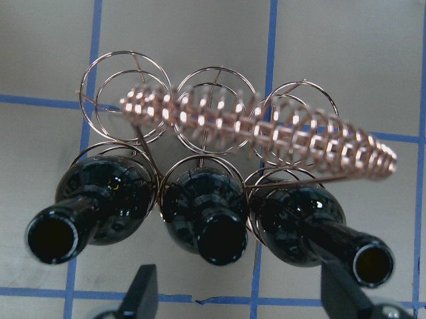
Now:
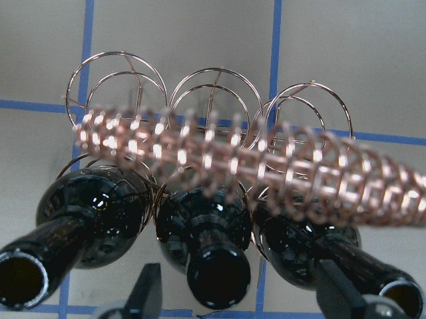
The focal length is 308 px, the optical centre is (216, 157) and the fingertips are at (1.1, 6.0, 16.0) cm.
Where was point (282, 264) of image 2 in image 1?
[276, 244]
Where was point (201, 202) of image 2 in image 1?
[203, 185]
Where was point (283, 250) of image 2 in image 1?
[276, 231]
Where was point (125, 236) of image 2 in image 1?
[134, 217]
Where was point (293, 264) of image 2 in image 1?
[285, 243]
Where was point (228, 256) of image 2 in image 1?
[228, 220]
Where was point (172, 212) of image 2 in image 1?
[177, 196]
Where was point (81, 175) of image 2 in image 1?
[94, 161]
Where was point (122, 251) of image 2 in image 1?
[130, 230]
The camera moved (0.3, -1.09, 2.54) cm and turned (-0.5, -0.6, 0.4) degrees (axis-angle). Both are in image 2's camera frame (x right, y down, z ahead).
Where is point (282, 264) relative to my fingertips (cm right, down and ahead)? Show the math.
Match in image 1: (276, 244)
Lens distortion: small
Without the rotation = (276, 244) rotated by (0.5, 0.6, -0.4) degrees = (280, 241)
Shift in y = 241 - 264 = -23 px
Pixels from centre = 241 - 157 = 84 px
Depth = (focal length * move down - pixels from centre * move ahead) / shift = (308 * (-1.09) - 84 * 2.54) / (-23) = (-335.72 - 213.36) / (-23) = -549.08 / (-23) = 23.9 cm
Right of the camera = (x - centre x) * depth / focal length = (282 - 216) * 23.9 / 308 = 5.1 cm
Down from the camera = (y - centre y) * depth / focal length = (264 - 157) * 23.9 / 308 = 8.3 cm
Offset = (right, down, depth) - fingertips = (5.1, 8.3, 23.9) - (1.1, 6.0, 16.0) = (4.0, 2.3, 7.9) cm
Between the fingers? no
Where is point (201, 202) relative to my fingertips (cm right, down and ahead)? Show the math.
Match in image 1: (203, 185)
Lens distortion: small
Without the rotation = (203, 185) rotated by (0.5, 0.6, -0.4) degrees = (206, 182)
Shift in y = 182 - 202 = -20 px
Pixels from centre = 182 - 157 = 25 px
Depth = (focal length * move down - pixels from centre * move ahead) / shift = (308 * (-1.09) - 25 * 2.54) / (-20) = (-335.72 - 63.5) / (-20) = -399.22 / (-20) = 20.0 cm
Right of the camera = (x - centre x) * depth / focal length = (201 - 216) * 20.0 / 308 = -1.0 cm
Down from the camera = (y - centre y) * depth / focal length = (202 - 157) * 20.0 / 308 = 2.9 cm
Offset = (right, down, depth) - fingertips = (-1.0, 2.9, 20.0) - (1.1, 6.0, 16.0) = (-2.1, -3.1, 4.0) cm
Between the fingers? no
